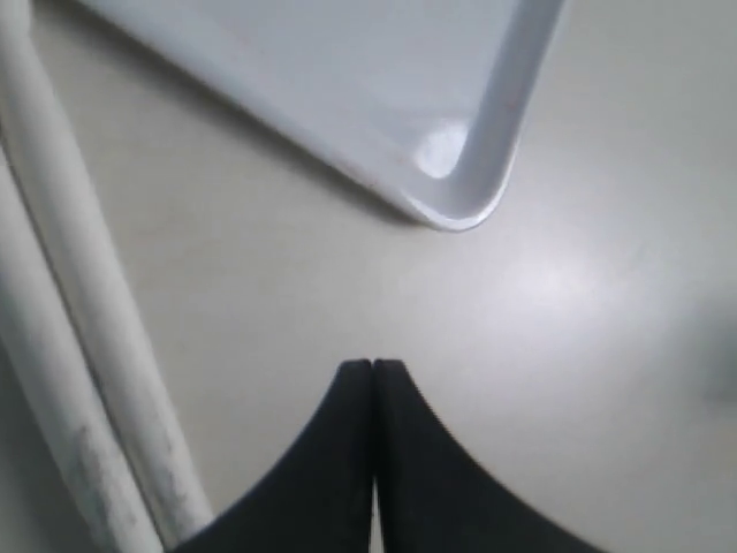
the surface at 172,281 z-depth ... 0.14 m
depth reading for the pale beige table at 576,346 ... 0.26 m
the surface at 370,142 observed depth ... 0.17 m
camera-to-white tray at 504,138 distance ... 0.21 m
